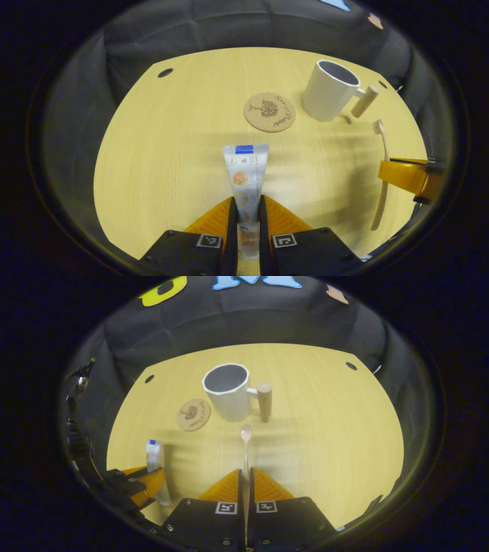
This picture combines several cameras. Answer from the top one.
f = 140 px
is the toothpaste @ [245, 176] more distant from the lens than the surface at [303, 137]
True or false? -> false
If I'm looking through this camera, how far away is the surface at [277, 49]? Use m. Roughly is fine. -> 0.43 m
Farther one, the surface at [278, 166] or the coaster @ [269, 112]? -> the coaster @ [269, 112]
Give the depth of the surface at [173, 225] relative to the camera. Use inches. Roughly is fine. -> 6 in
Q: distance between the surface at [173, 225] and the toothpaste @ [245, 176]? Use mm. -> 166 mm
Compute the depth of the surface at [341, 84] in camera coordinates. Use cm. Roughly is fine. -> 15 cm
